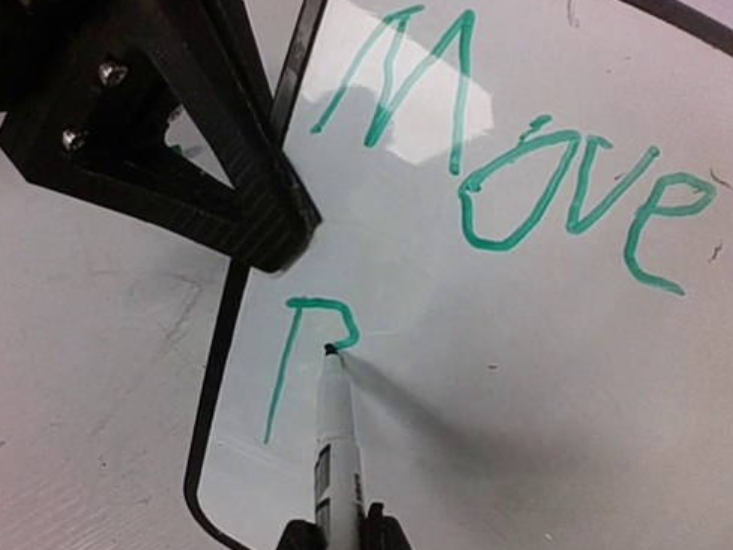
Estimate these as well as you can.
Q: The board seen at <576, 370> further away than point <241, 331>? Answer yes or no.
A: No
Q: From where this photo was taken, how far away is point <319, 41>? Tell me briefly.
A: Measured from the camera, point <319, 41> is 11.0 cm away.
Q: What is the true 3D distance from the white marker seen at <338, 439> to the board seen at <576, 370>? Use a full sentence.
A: The straight-line distance between the white marker seen at <338, 439> and the board seen at <576, 370> is 5.7 cm.
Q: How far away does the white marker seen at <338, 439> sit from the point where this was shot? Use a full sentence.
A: The z-distance from the camera to the white marker seen at <338, 439> is 10.7 cm.
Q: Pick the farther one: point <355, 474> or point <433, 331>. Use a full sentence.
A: Between point <355, 474> and point <433, 331>, the greater distance from the camera belongs to point <433, 331>.
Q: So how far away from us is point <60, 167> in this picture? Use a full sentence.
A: From where the picture was taken, point <60, 167> is about 11.4 cm away.
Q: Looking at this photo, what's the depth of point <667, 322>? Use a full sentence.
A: From the viewpoint of this photo, point <667, 322> is 10.4 cm away.
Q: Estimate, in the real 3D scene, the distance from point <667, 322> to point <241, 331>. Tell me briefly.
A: The distance of point <667, 322> from point <241, 331> is about 10.9 cm.
